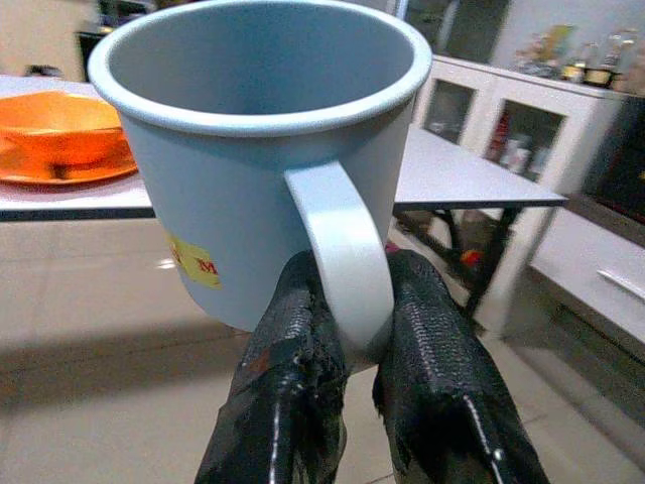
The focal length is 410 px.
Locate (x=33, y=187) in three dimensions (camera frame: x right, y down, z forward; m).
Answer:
(-0.315, -0.056, 0.439)

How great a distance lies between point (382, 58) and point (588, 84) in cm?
134.8

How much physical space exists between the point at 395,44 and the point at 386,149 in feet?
0.109

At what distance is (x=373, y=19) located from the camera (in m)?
0.112

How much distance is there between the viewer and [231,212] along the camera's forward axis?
0.092 metres

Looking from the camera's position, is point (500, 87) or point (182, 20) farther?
point (500, 87)

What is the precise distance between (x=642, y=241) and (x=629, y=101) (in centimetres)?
34.3

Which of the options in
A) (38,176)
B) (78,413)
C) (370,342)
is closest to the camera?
(370,342)

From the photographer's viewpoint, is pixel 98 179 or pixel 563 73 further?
pixel 563 73

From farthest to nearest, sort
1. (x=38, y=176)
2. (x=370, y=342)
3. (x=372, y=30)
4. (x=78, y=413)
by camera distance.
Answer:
(x=78, y=413) → (x=38, y=176) → (x=372, y=30) → (x=370, y=342)

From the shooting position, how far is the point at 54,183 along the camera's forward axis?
1.407ft

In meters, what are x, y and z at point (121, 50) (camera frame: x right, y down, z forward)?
(-0.051, -0.047, 0.101)

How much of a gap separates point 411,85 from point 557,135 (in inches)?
45.44

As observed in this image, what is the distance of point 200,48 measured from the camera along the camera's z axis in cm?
12.5

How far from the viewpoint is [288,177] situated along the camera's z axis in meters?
0.080

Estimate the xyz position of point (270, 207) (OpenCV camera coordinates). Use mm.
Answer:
(-12, -7, 90)

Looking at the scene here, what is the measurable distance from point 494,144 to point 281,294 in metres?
1.309

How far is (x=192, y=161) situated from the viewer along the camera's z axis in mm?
82

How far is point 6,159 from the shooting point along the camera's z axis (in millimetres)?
459

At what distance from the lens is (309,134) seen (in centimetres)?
7.7

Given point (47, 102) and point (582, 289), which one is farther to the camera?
point (582, 289)

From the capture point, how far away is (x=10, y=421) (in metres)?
0.851
